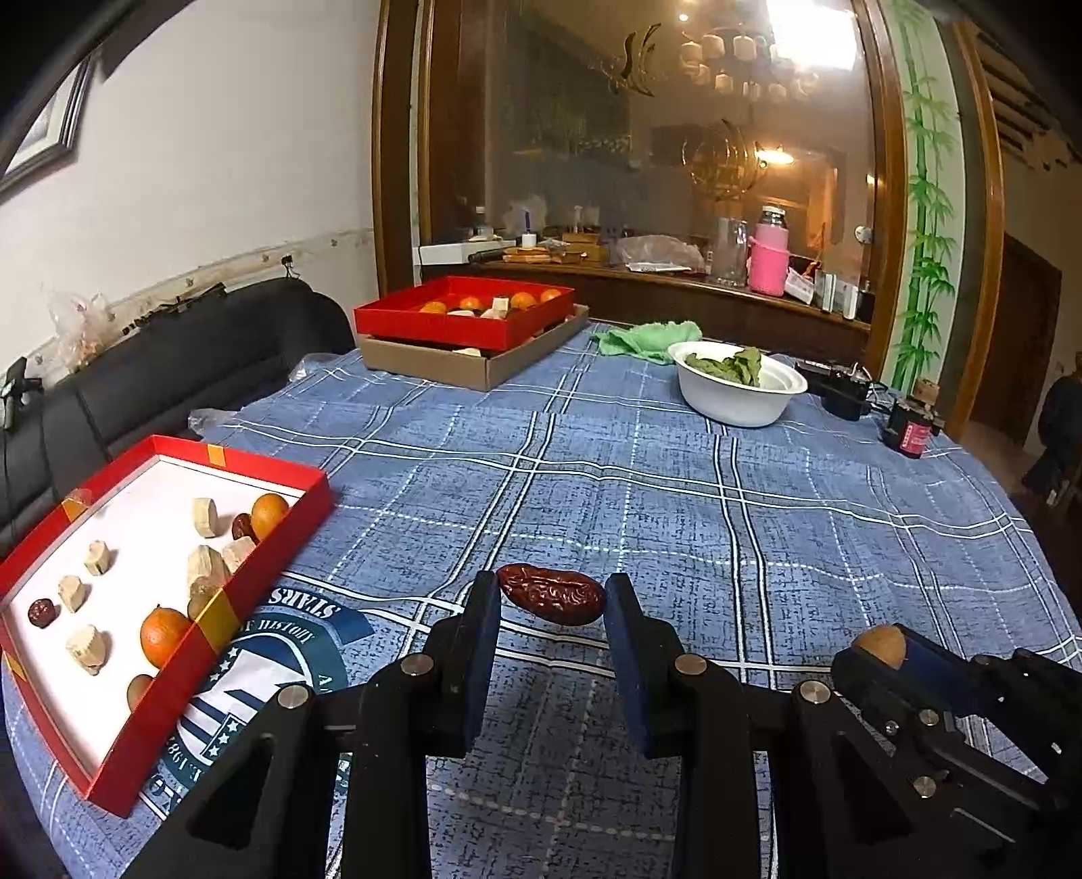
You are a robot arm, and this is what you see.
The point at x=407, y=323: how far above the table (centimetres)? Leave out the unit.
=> 5.9
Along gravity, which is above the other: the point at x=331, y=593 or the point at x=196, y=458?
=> point at x=196, y=458
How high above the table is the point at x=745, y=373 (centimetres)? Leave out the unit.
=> 4.2
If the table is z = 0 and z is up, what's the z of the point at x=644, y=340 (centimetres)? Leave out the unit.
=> 2.0
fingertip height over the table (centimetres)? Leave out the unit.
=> 6.4
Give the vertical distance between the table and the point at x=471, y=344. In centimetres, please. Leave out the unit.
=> 3.7
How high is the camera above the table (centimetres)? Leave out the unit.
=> 16.7
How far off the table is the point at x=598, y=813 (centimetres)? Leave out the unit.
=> 0.0
